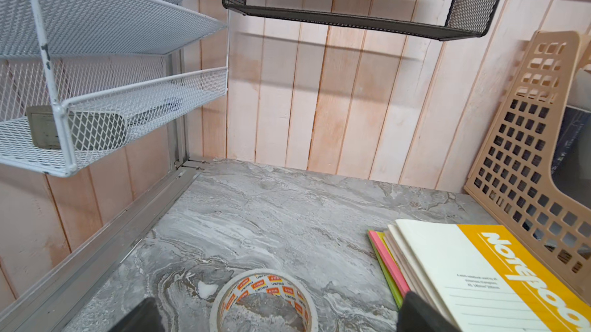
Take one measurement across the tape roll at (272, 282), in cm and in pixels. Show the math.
Actual size ≈ 9.0 cm
Edges: (209, 323), (317, 323)
Size in the image = 317 - 209 = 108 px
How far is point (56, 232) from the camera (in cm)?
27.8
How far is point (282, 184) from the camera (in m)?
0.46
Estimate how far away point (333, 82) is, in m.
0.47
